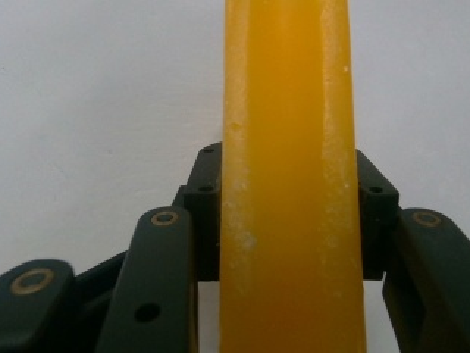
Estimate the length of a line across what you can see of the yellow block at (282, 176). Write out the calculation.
Real size ~ 3.2 cm
Endpoints: (223, 176), (356, 176)
Size in the image = 356 - 223 = 133 px
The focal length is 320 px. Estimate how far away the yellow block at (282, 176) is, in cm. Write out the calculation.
Depth = focal length * real size / size in the image = 320 * 3.2 / 133 = 7.7 cm
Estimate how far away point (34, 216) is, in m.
0.12
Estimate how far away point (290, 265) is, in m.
0.07
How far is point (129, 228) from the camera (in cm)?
12.6
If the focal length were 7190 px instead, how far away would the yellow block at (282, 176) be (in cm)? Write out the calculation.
Depth = focal length * real size / size in the image = 7190 * 3.2 / 133 = 173.0 cm
